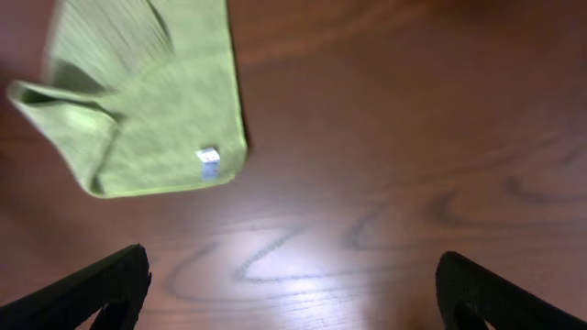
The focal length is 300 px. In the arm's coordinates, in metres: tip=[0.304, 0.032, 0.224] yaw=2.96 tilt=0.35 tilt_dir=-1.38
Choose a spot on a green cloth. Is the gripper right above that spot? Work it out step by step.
Green cloth: pixel (133, 106)
Spot straight below the gripper: (320, 173)
Offset right in the picture ~ -0.214 m
Offset up in the picture ~ 0.074 m
Picture right, in the arm's axes = (cos(yaw), sin(yaw)) = (cos(2.96), sin(2.96)) = (-0.984, 0.181)
Picture up, in the arm's axes = (-sin(yaw), cos(yaw)) = (-0.181, -0.984)
Move = offset right * picture right + offset up * picture up = -0.214 * (-0.984, 0.181) + 0.074 * (-0.181, -0.984) = (0.197, -0.112) m
Goal = tip + move = (0.304, 0.032) + (0.197, -0.112) = (0.501, -0.080) m
Length of the move = sqrt(0.197**2 + (-0.112)**2) = 0.227 m
Lined up (within 0.02 m)? 0.227 >= 0.02, so no
